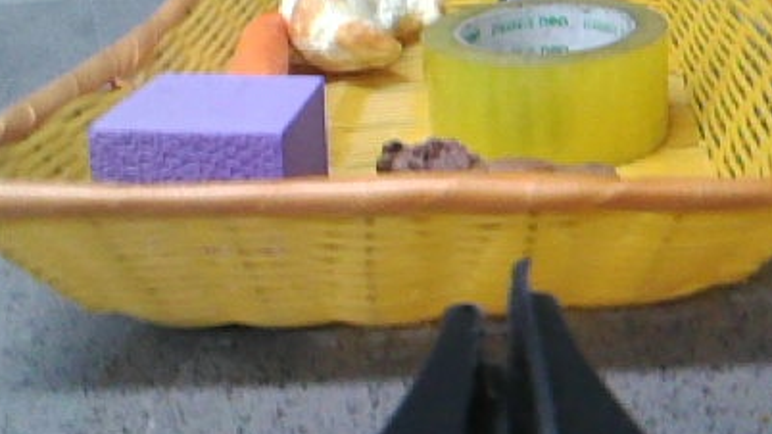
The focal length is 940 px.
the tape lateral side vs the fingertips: right
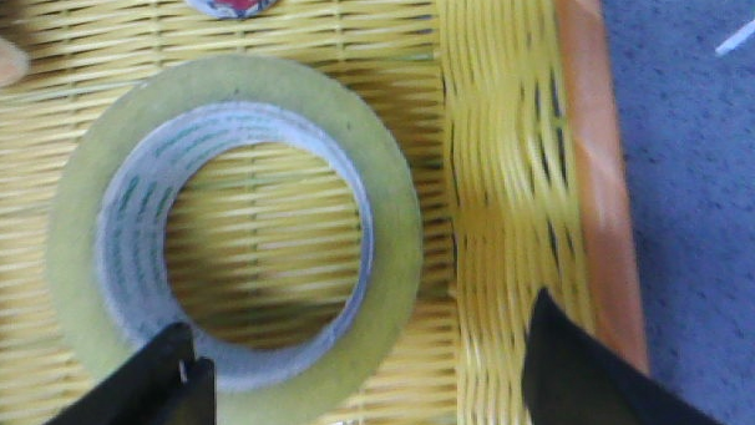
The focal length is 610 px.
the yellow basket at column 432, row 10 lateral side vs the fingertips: right
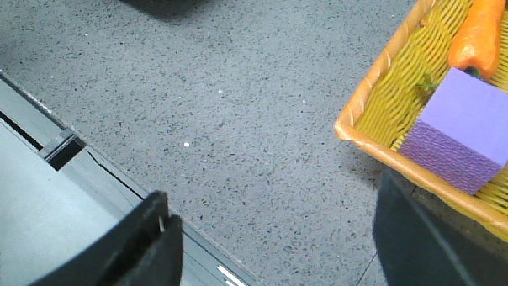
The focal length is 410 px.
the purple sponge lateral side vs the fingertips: right
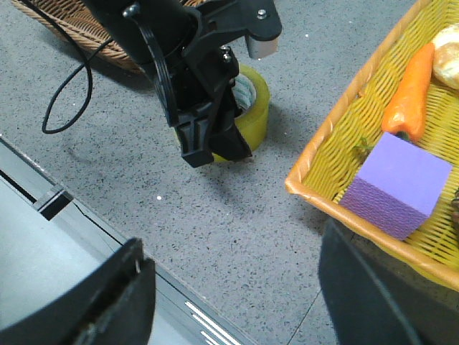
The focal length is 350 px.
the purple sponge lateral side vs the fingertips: right
